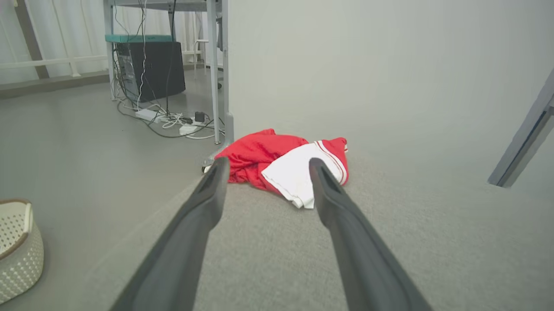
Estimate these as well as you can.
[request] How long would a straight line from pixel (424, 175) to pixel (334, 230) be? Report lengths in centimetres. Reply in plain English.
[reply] Straight-line distance, pixel (424, 175) to pixel (334, 230): 38 cm.
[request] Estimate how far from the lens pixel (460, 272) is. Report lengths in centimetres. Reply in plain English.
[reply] The distance between the camera and pixel (460, 272) comes out to 21 cm.
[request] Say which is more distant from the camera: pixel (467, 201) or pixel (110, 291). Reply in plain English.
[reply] When pixel (467, 201) and pixel (110, 291) are compared by camera distance, the farther is pixel (467, 201).
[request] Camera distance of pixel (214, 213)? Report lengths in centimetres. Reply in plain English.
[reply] The depth of pixel (214, 213) is 8 cm.
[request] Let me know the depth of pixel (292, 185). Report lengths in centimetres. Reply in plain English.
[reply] The estimated depth of pixel (292, 185) from the camera is 30 cm.
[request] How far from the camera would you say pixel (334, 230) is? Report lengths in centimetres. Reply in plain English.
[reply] Pixel (334, 230) sits 7 cm from the camera.
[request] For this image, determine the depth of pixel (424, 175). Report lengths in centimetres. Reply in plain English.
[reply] Pixel (424, 175) is at a depth of 37 cm.
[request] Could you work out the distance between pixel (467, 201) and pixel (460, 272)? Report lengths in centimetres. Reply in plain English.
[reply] Going straight from pixel (467, 201) to pixel (460, 272) covers 15 cm.
